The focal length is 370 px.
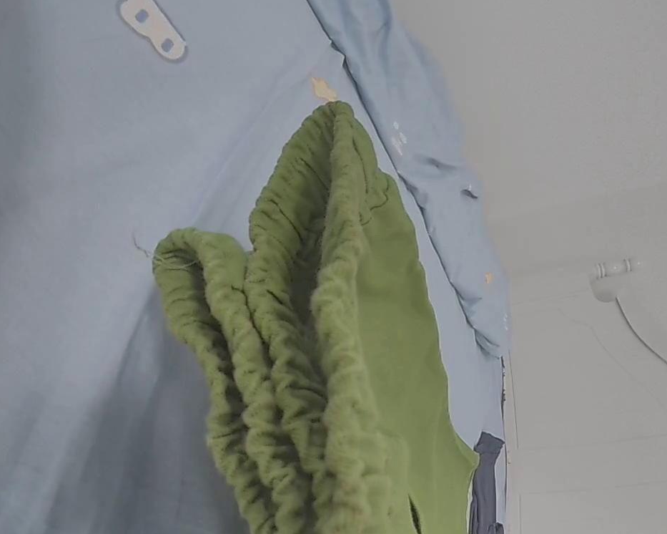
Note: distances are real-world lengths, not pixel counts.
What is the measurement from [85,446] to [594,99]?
177.7 centimetres

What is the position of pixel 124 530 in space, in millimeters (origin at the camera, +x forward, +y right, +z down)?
(84, -65, 76)

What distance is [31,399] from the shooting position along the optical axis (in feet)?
0.252

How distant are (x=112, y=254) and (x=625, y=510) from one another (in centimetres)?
116.0

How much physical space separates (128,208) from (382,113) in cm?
39.7

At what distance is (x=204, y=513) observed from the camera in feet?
0.364

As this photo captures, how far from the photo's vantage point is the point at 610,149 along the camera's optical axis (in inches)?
54.52

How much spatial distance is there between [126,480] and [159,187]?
0.108m

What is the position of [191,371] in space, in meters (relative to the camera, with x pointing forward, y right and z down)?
(0.130, -0.054, 0.037)

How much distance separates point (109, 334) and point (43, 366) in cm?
2.4

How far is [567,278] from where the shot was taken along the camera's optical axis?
1.254 metres

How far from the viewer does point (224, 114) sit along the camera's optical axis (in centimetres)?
19.3

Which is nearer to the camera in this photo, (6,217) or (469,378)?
(6,217)

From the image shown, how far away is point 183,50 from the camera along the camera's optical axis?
0.176 metres

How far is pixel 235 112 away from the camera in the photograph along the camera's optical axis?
20.2 cm

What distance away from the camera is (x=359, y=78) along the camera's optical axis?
0.431 meters

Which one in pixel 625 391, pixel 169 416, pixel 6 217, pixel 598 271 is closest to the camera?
pixel 6 217

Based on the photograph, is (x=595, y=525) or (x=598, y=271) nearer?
(x=595, y=525)

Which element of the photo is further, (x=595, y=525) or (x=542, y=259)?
(x=542, y=259)

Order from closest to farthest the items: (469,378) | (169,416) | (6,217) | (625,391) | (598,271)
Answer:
1. (6,217)
2. (169,416)
3. (469,378)
4. (625,391)
5. (598,271)

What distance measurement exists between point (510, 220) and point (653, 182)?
72.1 cm

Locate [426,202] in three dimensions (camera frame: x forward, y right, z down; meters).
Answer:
(0.542, 0.134, -0.096)

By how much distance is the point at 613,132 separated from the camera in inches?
52.55
